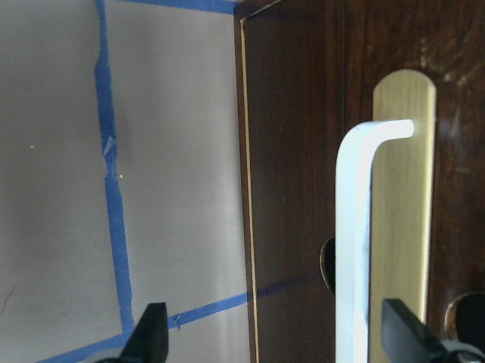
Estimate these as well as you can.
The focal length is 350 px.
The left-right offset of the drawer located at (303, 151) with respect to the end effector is 2.4 centimetres right.
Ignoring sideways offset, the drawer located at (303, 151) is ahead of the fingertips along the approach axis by 6.9 centimetres.
